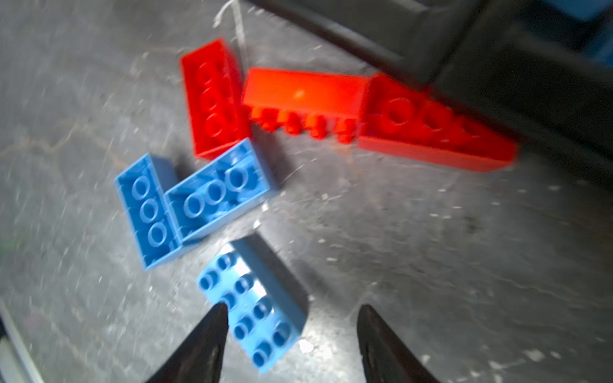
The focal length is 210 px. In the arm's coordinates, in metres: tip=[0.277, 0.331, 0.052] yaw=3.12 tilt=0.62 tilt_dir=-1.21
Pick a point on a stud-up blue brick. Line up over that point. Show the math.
Stud-up blue brick: pixel (255, 311)
Where the gripper would land: (308, 284)
Gap right in the image ≈ -0.026 m
Gap up in the image ≈ -0.009 m
Image right, in the arm's axes = (cos(yaw), sin(yaw)) = (cos(3.12), sin(3.12)) = (-1.000, 0.022)
Image up, in the arm's axes = (-sin(yaw), cos(yaw)) = (-0.022, -1.000)
Move = gap right × image right + gap up × image up = -0.026 × (-1.000, 0.022) + (-0.009) × (-0.022, -1.000) = (0.026, 0.008) m
Target = tip + move = (0.277, 0.331) + (0.026, 0.008) = (0.303, 0.339) m
Length of the move = √(0.026² + 0.008²) = 0.027 m
Lined up to begin with (within 0.02 m)? 0.027 ≥ 0.02, so no
